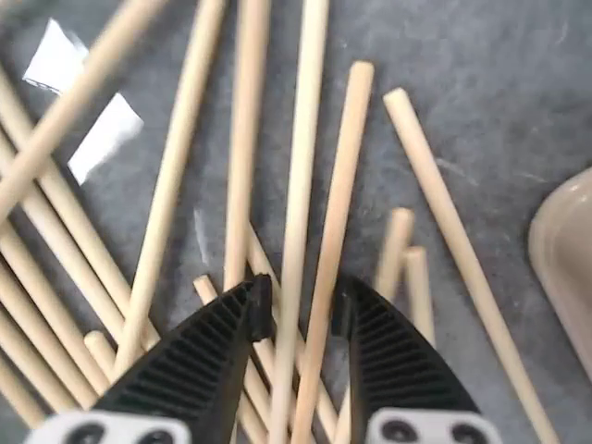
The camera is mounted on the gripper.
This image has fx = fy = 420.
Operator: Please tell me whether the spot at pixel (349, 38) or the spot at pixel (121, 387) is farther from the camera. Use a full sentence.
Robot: From the camera's viewpoint, the farther of the spot at pixel (349, 38) and the spot at pixel (121, 387) is the spot at pixel (349, 38).
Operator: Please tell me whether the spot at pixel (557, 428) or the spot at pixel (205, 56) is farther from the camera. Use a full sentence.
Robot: From the camera's viewpoint, the farther of the spot at pixel (557, 428) and the spot at pixel (205, 56) is the spot at pixel (557, 428).
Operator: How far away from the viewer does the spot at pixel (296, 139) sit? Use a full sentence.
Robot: The depth at the spot at pixel (296, 139) is 11.2 centimeters.
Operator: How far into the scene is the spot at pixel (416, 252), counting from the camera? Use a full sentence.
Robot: The depth at the spot at pixel (416, 252) is 12.5 centimeters.
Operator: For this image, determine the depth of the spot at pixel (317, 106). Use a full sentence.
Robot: Looking through the camera, the spot at pixel (317, 106) is about 11.1 centimeters away.
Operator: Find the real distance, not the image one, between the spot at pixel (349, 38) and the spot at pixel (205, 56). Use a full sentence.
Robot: The vector from the spot at pixel (349, 38) to the spot at pixel (205, 56) has a length of 3.7 centimeters.
